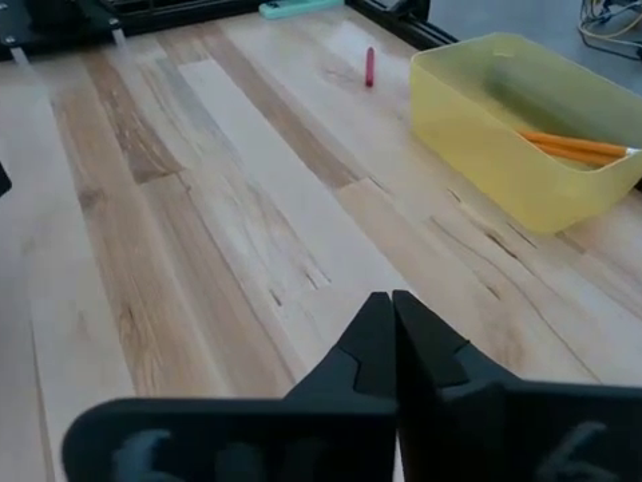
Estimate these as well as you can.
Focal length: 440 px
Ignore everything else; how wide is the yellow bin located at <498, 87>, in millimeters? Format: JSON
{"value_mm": 194}
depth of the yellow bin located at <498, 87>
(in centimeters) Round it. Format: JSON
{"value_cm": 44}
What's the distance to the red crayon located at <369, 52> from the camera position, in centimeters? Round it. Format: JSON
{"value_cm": 51}
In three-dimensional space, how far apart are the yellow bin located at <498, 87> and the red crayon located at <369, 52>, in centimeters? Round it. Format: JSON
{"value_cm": 16}
